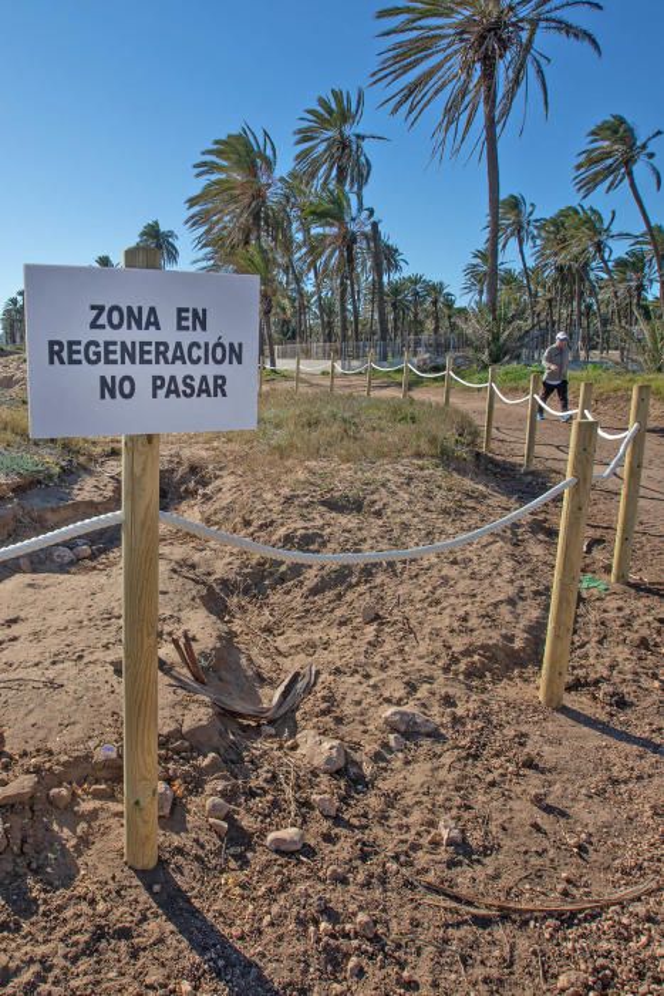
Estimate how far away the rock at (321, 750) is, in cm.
315.6
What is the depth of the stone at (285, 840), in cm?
258.2
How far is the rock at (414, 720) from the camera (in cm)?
351.0
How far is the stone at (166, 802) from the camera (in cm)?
259.4
